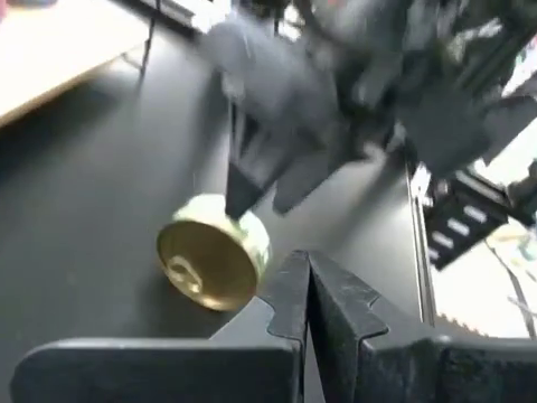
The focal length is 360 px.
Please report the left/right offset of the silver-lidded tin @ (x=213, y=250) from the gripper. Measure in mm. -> 55 millimetres left
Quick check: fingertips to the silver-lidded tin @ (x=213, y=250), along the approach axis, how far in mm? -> 131 millimetres
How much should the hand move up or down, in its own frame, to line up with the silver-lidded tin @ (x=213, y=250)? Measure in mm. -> 61 millimetres down
